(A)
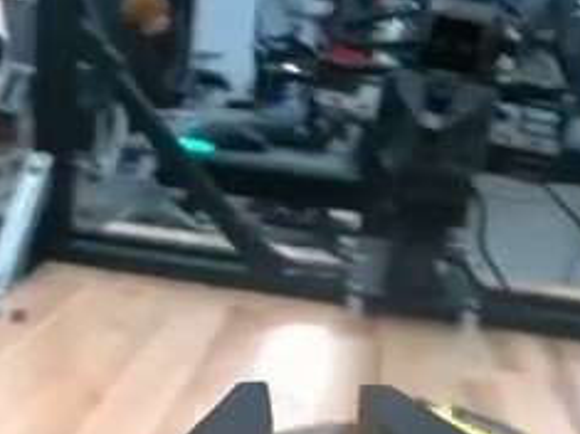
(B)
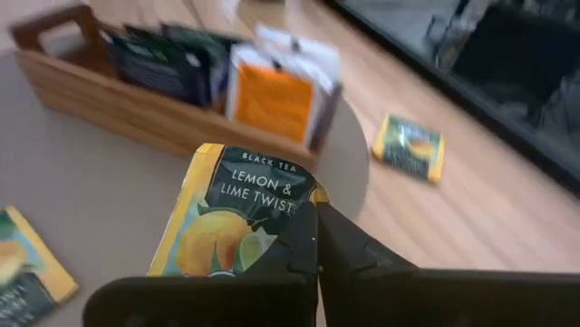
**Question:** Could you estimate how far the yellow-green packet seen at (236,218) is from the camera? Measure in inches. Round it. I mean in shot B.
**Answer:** 4 inches

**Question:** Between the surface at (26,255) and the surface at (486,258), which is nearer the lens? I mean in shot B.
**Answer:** the surface at (26,255)

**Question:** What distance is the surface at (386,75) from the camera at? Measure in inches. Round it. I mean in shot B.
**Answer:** 15 inches

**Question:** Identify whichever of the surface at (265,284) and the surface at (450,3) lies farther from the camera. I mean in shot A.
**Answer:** the surface at (265,284)

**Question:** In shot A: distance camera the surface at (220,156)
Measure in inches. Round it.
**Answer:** 44 inches

